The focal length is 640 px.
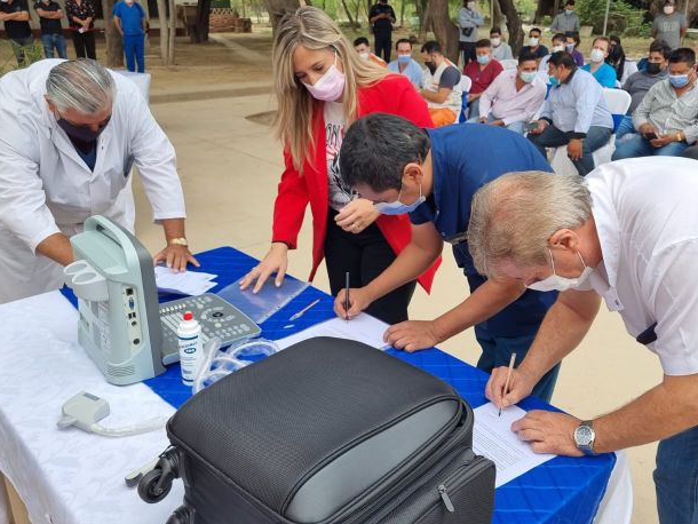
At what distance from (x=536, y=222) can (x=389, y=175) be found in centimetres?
43

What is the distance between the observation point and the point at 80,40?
1076 centimetres

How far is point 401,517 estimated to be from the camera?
0.71 metres

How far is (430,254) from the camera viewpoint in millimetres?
1610

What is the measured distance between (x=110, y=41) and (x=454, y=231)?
12611 millimetres

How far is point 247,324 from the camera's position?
1.44m

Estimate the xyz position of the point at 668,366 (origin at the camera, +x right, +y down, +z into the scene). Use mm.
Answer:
(463, 151, 908)

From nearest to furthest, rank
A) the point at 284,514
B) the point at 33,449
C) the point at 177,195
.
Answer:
the point at 284,514 → the point at 33,449 → the point at 177,195

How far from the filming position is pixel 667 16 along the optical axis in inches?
354

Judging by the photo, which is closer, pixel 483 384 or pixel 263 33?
pixel 483 384

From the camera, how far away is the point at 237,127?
7429 millimetres

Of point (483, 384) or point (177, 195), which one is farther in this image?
point (177, 195)

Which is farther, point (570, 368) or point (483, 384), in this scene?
point (570, 368)

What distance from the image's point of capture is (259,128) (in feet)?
24.1

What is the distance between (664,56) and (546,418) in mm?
5408

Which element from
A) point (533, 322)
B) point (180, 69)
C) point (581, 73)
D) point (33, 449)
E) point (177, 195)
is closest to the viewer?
point (33, 449)

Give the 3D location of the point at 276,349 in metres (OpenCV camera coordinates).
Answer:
(-0.15, 0.19, 1.38)

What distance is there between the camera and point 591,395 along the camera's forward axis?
2366mm

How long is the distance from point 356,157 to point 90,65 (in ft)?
2.76

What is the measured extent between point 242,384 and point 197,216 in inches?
147

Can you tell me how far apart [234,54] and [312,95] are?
591 inches

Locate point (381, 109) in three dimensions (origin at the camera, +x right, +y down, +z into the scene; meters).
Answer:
(0.09, -0.44, 1.82)

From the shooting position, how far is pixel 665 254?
0.85 meters
